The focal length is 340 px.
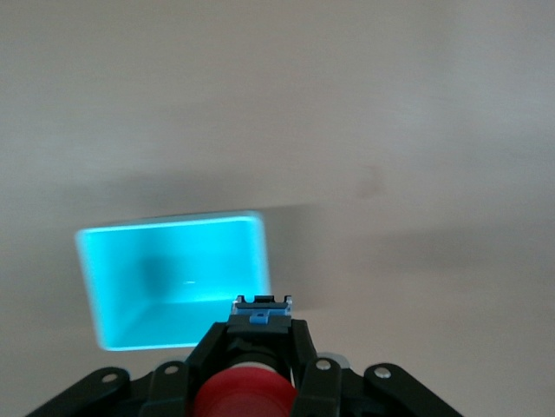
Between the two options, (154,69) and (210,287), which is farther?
(210,287)

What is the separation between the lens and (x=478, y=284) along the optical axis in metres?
0.34

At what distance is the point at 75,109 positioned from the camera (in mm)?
319

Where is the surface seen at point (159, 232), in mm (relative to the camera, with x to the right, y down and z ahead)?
(-123, 20, 340)

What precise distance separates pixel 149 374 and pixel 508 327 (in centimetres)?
36.9

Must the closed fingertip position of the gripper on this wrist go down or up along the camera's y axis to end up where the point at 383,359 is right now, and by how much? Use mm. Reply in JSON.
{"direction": "down", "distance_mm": 94}

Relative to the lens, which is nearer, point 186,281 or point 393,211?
point 393,211

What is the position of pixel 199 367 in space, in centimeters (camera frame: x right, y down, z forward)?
(-2.5, 4.9, 10.6)

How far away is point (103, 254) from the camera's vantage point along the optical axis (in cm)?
30.1

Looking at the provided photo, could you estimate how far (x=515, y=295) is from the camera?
0.34 m

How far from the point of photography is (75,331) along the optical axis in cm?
36.6

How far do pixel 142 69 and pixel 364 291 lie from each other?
30.4 cm

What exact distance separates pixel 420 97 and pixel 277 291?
230 millimetres

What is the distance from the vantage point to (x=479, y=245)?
32.8 centimetres

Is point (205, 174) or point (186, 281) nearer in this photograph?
point (205, 174)

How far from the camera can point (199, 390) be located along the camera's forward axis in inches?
3.86

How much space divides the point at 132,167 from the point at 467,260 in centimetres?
34.3

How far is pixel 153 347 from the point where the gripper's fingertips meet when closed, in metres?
0.17

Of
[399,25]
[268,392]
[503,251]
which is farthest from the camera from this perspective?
[503,251]

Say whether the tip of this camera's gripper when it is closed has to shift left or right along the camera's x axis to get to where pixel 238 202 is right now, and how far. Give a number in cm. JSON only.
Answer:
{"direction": "left", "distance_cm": 3.0}

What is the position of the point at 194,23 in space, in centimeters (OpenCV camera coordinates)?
(-7.7, -17.0, 30.0)

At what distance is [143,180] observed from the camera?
1.081ft

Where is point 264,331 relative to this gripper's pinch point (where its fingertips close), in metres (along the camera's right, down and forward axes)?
(0.004, -0.015, -0.032)

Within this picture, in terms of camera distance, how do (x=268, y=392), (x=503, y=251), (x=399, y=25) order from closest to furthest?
(x=268, y=392) < (x=399, y=25) < (x=503, y=251)

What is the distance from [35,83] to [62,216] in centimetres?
12.9

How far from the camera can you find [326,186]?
1.060 feet

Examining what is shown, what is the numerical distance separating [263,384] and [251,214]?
23.9cm
